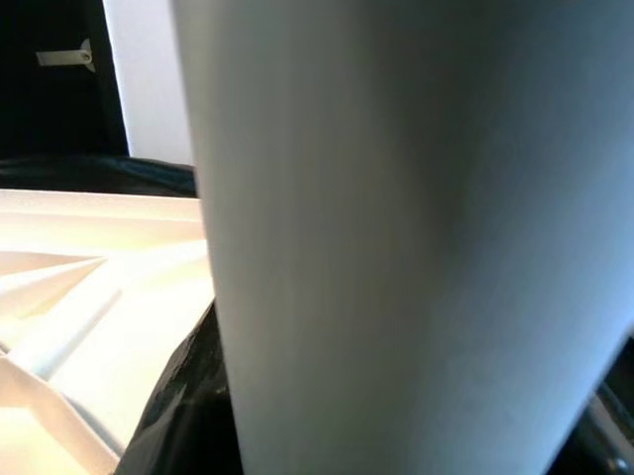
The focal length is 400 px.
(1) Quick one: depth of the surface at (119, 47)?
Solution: About 24.4 inches.
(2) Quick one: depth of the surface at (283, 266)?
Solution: About 2.4 inches.
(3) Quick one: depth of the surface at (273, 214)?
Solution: About 2.3 inches.
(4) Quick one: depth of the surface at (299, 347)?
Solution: About 2.4 inches.
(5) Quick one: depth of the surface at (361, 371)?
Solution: About 2.4 inches.
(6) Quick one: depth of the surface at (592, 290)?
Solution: About 2.2 inches.
